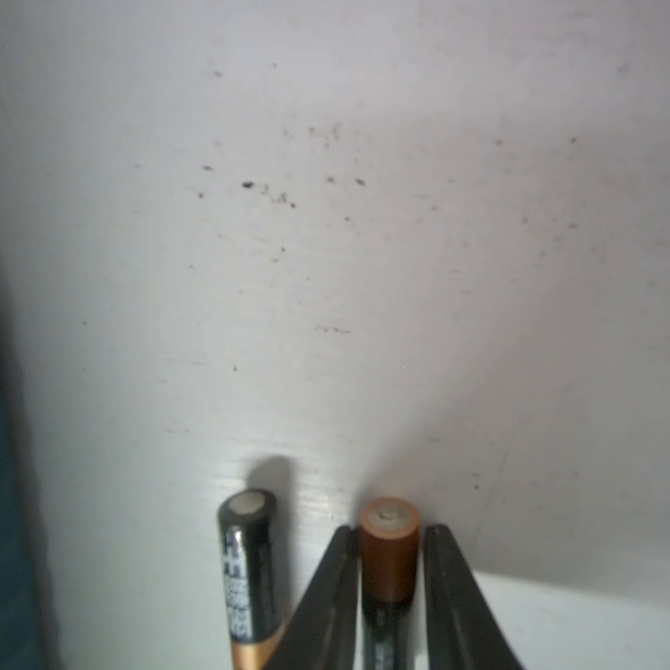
1. For the next grasp on the black-and-copper battery located at (253, 603), shift left or shift right?
left
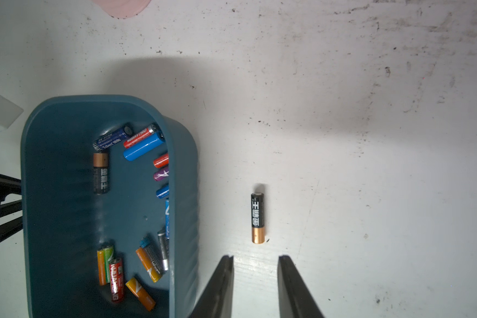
2. For the next grasp on the blue battery located at (120, 133), shift left or shift right?
left
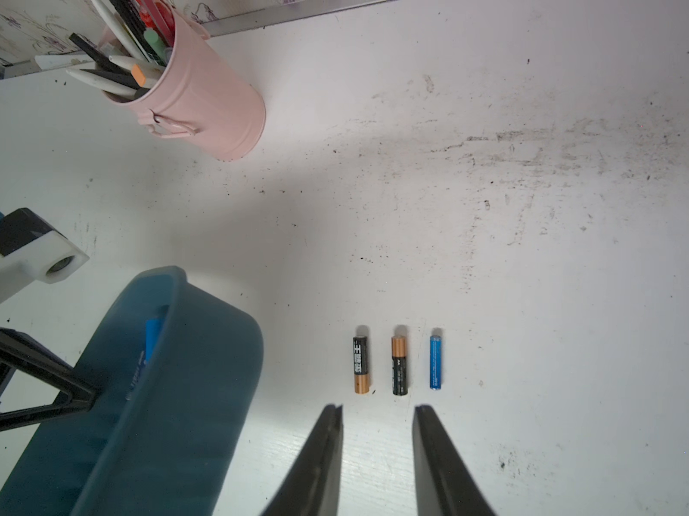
3. For the next grasp on the blue battery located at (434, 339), shift left or shift right?
right
